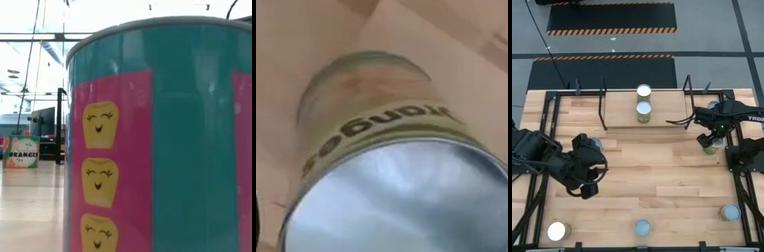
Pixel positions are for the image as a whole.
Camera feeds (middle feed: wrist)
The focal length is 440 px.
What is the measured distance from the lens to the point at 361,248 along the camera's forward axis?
0.12 metres

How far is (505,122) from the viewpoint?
217 millimetres

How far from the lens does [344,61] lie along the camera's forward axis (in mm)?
190

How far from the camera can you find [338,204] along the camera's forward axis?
0.12 metres

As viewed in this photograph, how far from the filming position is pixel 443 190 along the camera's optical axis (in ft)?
0.40

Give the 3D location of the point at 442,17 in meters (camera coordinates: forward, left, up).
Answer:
(0.195, -0.026, 0.047)

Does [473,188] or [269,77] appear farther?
[269,77]

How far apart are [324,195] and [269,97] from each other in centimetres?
9.3

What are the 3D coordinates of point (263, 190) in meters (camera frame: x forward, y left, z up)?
(0.212, 0.057, -0.031)

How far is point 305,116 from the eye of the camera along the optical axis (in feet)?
0.56

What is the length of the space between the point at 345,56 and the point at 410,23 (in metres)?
0.03

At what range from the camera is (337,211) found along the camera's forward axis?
0.12 metres

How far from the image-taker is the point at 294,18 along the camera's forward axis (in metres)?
0.19

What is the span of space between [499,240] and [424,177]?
31 mm

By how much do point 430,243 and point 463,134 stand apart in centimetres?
3.2

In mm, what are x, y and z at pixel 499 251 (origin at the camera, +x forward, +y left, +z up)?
(129, -34, -36)

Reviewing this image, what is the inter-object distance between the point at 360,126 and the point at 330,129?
13 mm

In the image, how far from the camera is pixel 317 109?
160 millimetres
